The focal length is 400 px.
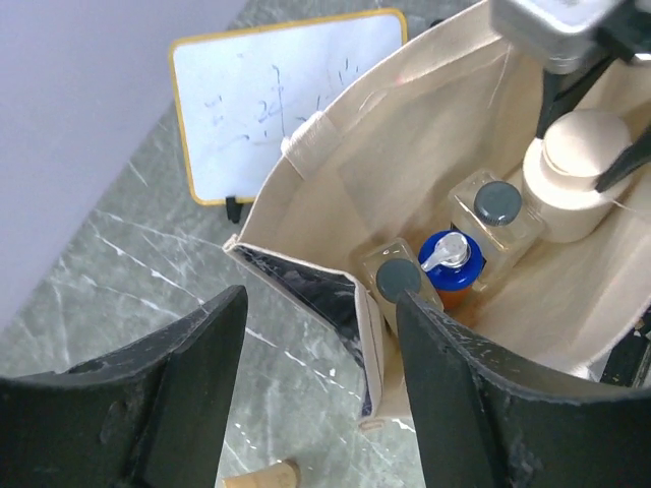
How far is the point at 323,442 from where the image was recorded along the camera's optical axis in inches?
17.63

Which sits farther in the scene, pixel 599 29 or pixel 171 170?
pixel 171 170

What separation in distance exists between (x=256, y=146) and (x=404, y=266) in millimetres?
294

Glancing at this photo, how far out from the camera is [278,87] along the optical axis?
49.7 centimetres

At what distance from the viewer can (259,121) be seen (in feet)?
1.675

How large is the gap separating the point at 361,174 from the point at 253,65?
0.268 meters

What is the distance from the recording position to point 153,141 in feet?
2.102

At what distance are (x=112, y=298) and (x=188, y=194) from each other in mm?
183

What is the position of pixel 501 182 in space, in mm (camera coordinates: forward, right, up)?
(323, 145, 52)

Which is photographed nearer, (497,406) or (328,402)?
(497,406)

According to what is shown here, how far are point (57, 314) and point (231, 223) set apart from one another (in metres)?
0.284

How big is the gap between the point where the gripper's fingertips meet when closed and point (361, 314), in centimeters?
6.4

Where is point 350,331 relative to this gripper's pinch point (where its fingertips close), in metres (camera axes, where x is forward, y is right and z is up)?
(0.321, 0.029, -0.082)

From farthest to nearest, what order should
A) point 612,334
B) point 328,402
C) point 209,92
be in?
point 209,92, point 328,402, point 612,334

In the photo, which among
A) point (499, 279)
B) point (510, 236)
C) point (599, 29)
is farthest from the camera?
point (499, 279)

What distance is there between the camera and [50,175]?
0.539m

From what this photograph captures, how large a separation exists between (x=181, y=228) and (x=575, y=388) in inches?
22.56

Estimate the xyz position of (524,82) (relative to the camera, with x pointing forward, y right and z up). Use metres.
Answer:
(0.350, 0.177, 0.145)

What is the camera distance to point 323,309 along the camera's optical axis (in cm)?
39.5

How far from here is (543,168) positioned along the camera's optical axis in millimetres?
275

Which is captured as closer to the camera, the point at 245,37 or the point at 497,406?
the point at 497,406

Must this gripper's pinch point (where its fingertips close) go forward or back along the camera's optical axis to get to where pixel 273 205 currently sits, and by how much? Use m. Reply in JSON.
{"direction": "forward", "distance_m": 0.100}

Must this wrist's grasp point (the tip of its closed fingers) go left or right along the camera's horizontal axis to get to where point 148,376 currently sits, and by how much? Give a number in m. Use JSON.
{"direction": "left", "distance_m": 0.034}

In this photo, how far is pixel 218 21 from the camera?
675mm

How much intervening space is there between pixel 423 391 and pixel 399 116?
0.246 meters

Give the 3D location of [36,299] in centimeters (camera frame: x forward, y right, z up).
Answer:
(58.2, -42.6, -7.8)

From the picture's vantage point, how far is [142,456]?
7.0cm
